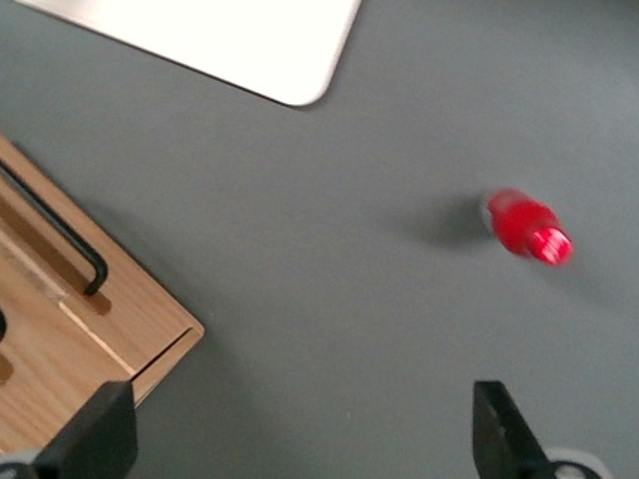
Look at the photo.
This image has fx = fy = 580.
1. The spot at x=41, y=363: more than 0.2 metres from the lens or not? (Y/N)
Y
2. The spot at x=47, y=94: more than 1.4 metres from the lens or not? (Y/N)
N
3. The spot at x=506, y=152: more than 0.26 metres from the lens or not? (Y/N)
Y
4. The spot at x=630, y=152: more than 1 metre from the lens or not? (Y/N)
N
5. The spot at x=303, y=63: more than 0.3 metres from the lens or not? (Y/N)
Y
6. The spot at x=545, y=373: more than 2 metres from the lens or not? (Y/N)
N
